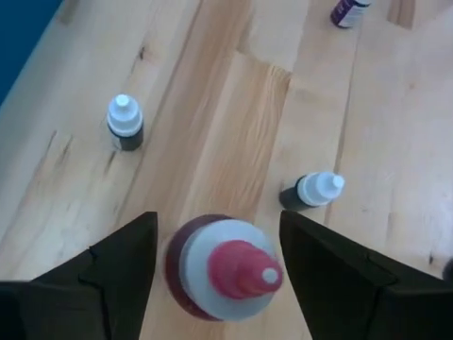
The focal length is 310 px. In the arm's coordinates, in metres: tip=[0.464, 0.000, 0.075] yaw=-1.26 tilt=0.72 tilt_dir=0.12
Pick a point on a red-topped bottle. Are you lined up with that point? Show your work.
Red-topped bottle: pixel (226, 269)
Spot straight below the gripper: (221, 226)
Error right in the picture: about -0.006 m
Error up in the picture: about -0.016 m
Picture right, in the arm's axes = (cos(yaw), sin(yaw)) = (cos(-1.26), sin(-1.26)) = (0.306, -0.952)
Picture up, in the arm's axes = (-sin(yaw), cos(yaw)) = (0.952, 0.306)
Move = error right * picture right + error up * picture up = -0.006 * (0.306, -0.952) + (-0.016) * (0.952, 0.306) = (-0.017, 0.001) m
Goal = tip + move = (0.464, 0.000) + (-0.017, 0.001) = (0.447, 0.001) m
Distance to move = sqrt((-0.017)^2 + 0.001^2) = 0.017 m
Lined up (within 0.02 m)? 0.017 < 0.02, so yes
